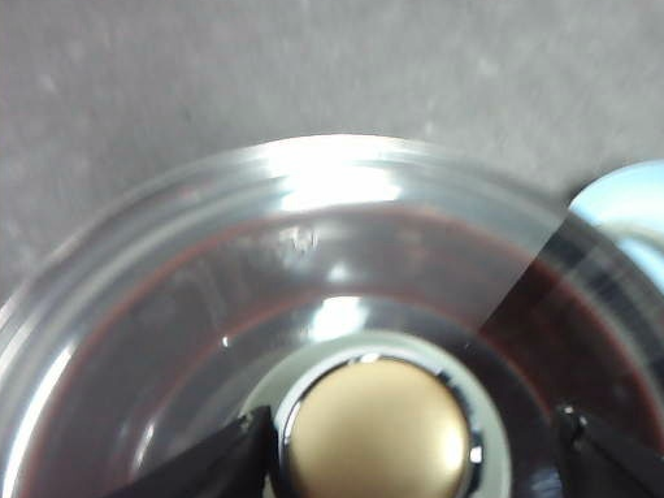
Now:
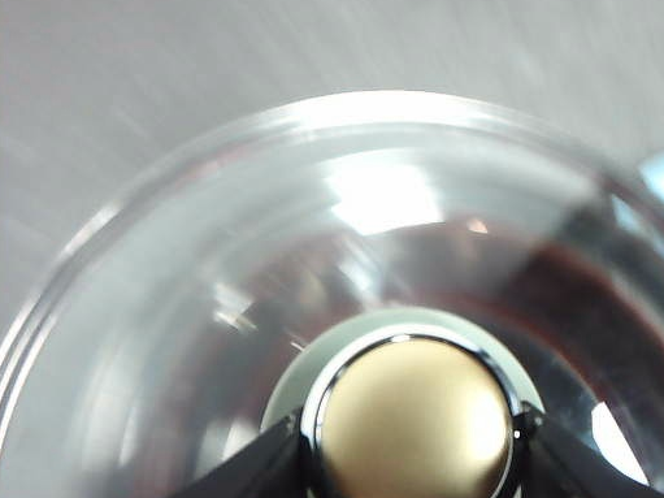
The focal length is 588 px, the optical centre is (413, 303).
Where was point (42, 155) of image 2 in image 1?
out of view
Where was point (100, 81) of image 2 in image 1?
[7, 19]
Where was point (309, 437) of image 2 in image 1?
moved
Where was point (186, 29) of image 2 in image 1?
out of view
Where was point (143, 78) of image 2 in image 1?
[56, 20]
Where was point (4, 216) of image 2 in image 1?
out of view
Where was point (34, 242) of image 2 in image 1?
out of view
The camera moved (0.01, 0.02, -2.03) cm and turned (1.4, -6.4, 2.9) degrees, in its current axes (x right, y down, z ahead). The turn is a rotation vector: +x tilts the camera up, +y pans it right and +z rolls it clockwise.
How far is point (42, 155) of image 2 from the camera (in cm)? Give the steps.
Same point in image 1: out of view, so can't triangulate
Estimated depth: about 41.8 cm
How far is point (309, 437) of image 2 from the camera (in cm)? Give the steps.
Same point in image 1: it moved, so can't triangulate
Estimated depth: about 11.4 cm
